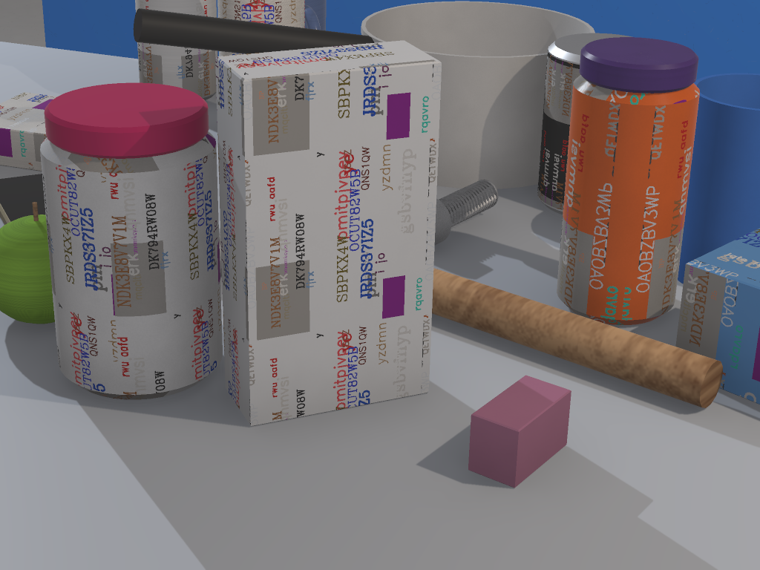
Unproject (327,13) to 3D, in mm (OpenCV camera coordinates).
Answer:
(-57, -293, 1481)

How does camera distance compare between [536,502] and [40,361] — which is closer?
[536,502]

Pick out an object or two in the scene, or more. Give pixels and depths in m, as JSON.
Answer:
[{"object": "block", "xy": [519, 430], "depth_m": 0.599}, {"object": "jar", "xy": [627, 179], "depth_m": 0.725}]

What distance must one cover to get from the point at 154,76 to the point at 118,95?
469mm

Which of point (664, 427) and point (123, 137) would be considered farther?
point (664, 427)

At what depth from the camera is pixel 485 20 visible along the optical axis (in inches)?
42.40

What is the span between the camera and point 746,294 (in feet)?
2.205

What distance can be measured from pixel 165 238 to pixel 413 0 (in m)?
0.856

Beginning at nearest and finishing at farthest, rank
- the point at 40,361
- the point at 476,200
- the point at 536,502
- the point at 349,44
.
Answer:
the point at 536,502
the point at 40,361
the point at 476,200
the point at 349,44

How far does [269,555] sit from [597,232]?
0.921ft

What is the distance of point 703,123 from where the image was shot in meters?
0.777

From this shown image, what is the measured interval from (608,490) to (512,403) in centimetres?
5.7

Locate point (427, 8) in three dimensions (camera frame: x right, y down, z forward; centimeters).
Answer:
(3.7, -21.5, 106.7)

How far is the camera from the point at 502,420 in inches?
23.88

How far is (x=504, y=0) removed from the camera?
1405mm

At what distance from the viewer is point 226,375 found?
2.241ft

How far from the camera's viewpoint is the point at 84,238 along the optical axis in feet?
2.097

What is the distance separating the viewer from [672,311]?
78.4 centimetres
